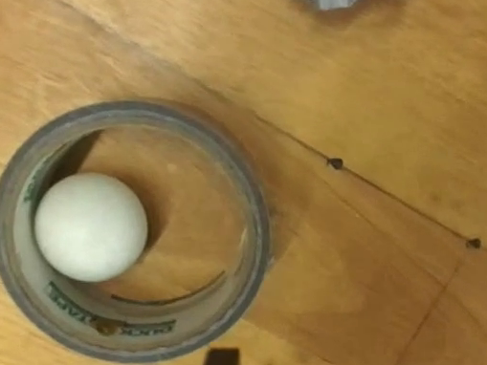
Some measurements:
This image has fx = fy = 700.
Prompt: Confirm or deny: the white ball is wider than 20 mm. Answer yes or no.
Response: yes

Prompt: What's the camera's distance to the white ball? Tell me briefly.
Response: 248 mm, roughly.

